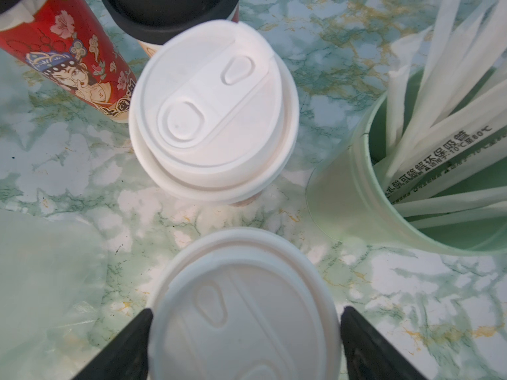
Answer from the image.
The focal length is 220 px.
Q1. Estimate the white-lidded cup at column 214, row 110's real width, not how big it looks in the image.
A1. roughly 84 millimetres

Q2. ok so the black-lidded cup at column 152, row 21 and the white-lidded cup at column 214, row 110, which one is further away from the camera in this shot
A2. the black-lidded cup

